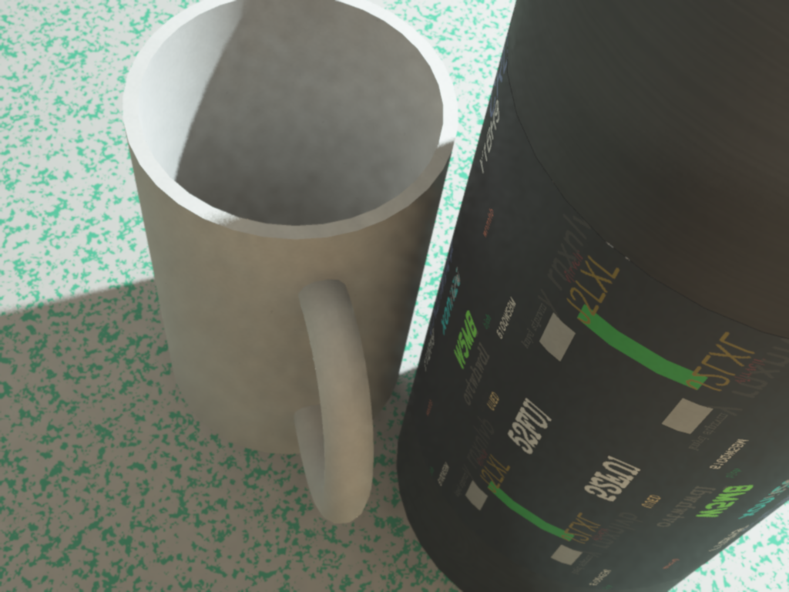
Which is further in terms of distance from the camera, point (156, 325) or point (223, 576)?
point (156, 325)

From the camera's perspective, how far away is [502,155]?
0.15 metres

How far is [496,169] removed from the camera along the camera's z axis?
0.495ft

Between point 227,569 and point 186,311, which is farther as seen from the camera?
point 227,569

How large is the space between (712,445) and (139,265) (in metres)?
0.20

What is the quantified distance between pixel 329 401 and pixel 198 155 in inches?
3.40

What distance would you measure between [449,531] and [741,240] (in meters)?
0.14

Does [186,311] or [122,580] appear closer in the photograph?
[186,311]

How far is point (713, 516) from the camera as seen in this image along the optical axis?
7.06 inches

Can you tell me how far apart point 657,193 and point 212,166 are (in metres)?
0.16

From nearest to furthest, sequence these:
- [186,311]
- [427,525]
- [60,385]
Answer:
[186,311]
[427,525]
[60,385]

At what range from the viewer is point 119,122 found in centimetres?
32.6

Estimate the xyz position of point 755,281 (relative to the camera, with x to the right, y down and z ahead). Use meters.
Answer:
(0.043, -0.002, 0.117)

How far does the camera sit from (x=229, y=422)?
262 millimetres

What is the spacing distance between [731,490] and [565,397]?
0.03 meters

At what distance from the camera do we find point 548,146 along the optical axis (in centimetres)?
13.1

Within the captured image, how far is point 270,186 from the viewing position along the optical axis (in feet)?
0.90

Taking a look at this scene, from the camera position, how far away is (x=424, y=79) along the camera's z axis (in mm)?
214

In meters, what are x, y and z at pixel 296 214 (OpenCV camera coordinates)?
(-0.028, -0.023, 0.286)

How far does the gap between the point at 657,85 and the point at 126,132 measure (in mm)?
117

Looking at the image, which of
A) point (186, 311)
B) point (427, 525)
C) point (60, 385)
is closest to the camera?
point (186, 311)

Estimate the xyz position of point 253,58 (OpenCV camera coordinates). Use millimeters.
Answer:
(-33, -55, 230)

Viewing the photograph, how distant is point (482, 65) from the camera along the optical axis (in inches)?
14.01
